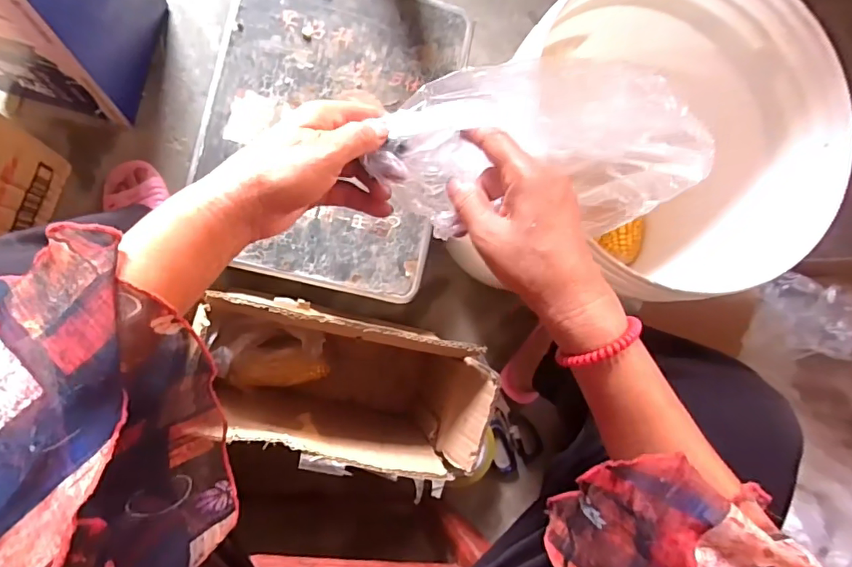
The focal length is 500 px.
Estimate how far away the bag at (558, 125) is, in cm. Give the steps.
Edge pixels: (362, 158), (714, 154)
Actual size ≈ 24.8 cm
Apparent size = √((714 - 362)² + (158 - 154)²) = 352 px
Depth = focal length × actual size / apparent size = 500 × 24.8 / 352 = 35.2 cm
